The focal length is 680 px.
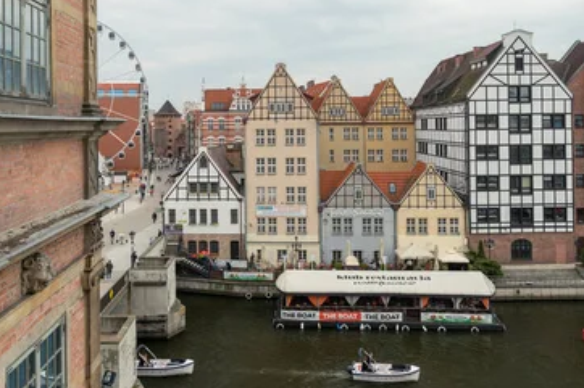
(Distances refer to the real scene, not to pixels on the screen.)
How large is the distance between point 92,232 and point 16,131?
2762 mm

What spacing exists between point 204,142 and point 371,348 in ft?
148

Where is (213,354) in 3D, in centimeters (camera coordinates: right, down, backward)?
(-305, 626, -2629)

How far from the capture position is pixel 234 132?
69.9 meters

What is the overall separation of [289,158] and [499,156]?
11708mm

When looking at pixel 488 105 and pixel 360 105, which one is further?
pixel 360 105

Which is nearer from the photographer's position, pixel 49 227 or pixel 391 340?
pixel 49 227

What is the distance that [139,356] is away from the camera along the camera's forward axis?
25.1 m

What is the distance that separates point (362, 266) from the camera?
36.6 metres

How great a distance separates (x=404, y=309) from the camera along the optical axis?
29980 mm

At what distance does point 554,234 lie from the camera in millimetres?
38493

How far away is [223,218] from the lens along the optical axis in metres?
39.1

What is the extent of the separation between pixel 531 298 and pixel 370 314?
9583mm

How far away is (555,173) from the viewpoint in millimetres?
38588

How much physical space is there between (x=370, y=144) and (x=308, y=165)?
1005cm

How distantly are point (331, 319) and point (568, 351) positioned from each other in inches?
375

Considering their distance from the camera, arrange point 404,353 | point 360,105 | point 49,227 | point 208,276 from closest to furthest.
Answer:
point 49,227, point 404,353, point 208,276, point 360,105

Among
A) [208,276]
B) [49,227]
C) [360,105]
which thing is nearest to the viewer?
[49,227]

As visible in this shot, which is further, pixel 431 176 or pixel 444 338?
pixel 431 176

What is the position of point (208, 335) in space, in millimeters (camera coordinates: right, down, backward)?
(-3539, 6029, -28753)

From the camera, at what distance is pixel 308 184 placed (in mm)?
38655

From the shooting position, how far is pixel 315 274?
31.2 metres

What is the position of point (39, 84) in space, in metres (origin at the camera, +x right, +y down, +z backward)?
(-2.18, -0.95, -5.74)
